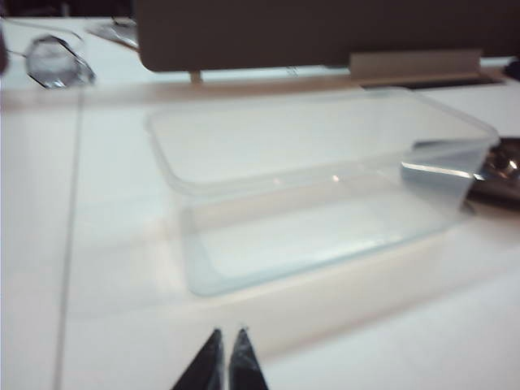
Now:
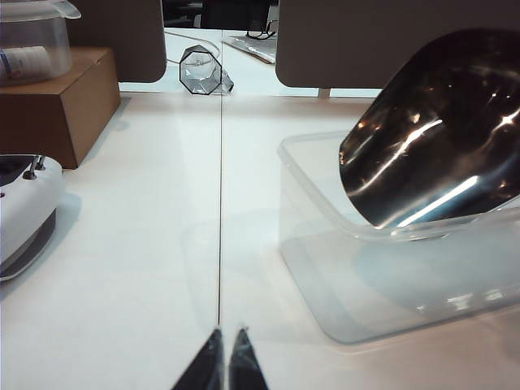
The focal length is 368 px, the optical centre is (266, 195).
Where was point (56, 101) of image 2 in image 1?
out of view
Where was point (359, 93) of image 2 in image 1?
[235, 76]
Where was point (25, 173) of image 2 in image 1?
out of view
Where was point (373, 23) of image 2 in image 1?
[230, 3]
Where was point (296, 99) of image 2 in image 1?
[167, 86]
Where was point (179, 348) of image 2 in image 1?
[23, 364]
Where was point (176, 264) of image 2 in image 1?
[21, 275]
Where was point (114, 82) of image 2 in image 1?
out of view
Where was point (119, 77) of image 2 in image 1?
out of view
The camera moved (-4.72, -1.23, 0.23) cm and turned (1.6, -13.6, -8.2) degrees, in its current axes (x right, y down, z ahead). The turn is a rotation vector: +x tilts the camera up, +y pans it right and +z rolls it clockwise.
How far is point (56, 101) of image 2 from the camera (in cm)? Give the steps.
In image 1: out of view, so can't triangulate
Depth by eye ≈ 40.4 cm
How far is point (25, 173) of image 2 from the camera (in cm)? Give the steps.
In image 1: out of view, so can't triangulate
Depth by eye ≈ 31.5 cm
